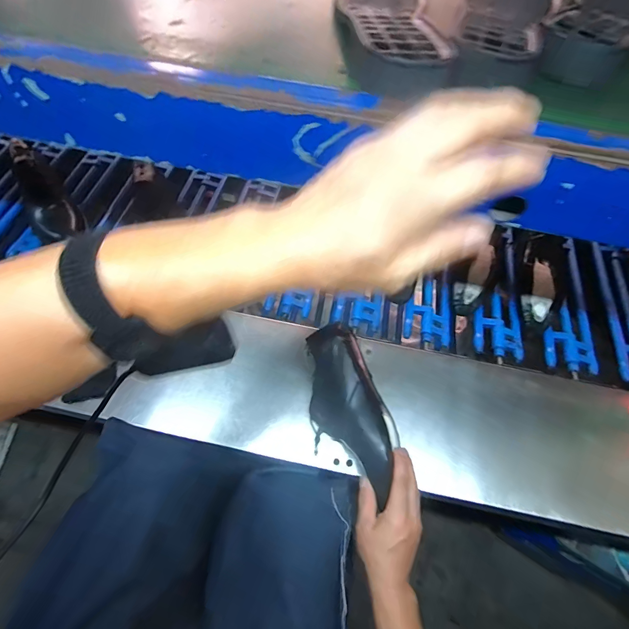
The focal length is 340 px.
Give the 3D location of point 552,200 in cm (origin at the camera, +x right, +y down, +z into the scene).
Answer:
(19.8, -9.5, 28.3)

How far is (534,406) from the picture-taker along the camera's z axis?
586 millimetres

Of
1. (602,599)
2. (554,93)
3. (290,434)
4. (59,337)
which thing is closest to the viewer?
(59,337)

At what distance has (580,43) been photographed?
316 millimetres

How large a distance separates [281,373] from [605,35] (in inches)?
22.62

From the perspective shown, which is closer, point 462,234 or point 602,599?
point 462,234

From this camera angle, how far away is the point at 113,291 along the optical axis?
17.8cm

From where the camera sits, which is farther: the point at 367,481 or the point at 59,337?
the point at 367,481

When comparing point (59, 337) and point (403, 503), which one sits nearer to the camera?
point (59, 337)

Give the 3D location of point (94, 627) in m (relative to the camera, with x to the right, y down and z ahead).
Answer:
(-0.251, 0.357, 0.388)

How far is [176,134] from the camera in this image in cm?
31.0

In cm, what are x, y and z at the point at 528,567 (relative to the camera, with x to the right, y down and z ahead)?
(71.5, 84.8, 113.5)

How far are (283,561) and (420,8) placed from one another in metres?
0.655

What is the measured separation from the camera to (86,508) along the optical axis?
1.494 ft

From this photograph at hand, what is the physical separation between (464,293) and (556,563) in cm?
107.8

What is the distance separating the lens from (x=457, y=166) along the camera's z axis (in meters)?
0.166

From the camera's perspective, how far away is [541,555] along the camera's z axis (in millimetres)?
1135

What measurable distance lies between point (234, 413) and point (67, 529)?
25.9 cm

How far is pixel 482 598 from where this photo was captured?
1.093 meters

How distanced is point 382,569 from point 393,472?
4.24 inches

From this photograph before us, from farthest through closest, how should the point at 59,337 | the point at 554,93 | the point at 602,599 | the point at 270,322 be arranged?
the point at 602,599 > the point at 270,322 > the point at 554,93 > the point at 59,337

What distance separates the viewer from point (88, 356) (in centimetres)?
19.3

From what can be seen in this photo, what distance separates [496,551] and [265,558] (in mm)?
1103
